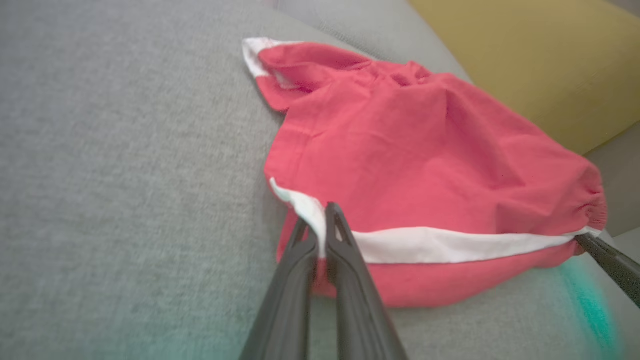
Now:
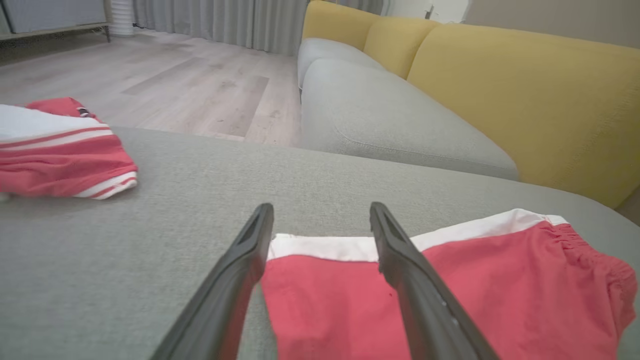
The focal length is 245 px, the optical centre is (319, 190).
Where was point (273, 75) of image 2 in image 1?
out of view
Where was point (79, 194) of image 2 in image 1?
out of view
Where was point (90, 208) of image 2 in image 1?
out of view
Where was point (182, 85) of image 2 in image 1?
out of view
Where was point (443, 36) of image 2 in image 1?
out of view
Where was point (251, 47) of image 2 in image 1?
out of view
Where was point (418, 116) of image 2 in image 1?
[407, 29]
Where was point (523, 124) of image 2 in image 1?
[504, 70]
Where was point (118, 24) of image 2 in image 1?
out of view
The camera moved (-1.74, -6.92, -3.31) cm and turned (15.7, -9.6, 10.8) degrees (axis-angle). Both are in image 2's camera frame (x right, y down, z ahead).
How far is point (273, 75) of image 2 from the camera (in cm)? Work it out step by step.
Same point in image 1: out of view, so can't triangulate
Estimated depth ~ 225.6 cm
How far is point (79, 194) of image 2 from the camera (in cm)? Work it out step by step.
Same point in image 1: out of view, so can't triangulate
Estimated depth ~ 20.5 cm
